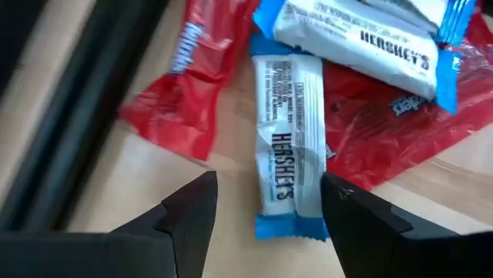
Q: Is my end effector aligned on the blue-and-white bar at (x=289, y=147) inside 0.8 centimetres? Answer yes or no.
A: no
